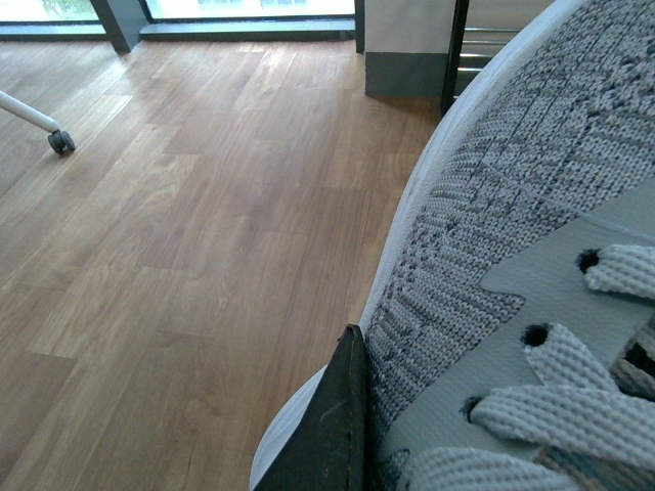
Q1. Which is closer: the spot at 68,65, the castor wheel at 60,142? Format: JSON
A1. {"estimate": "castor wheel at 60,142"}

Q2. Looking at this photo, is the spot at 24,74 or the spot at 395,181 farther from where the picture was taken? Format: JSON
A2. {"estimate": "spot at 24,74"}

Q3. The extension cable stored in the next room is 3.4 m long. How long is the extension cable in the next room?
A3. 3.4 m

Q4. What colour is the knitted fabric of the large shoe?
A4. Grey

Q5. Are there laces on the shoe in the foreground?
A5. Yes, the shoe has laces.

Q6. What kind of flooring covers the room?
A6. Wood-look planks

Q7. farther from camera: the spot at 551,203 or the spot at 437,154? Format: JSON
A7. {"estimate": "spot at 437,154"}

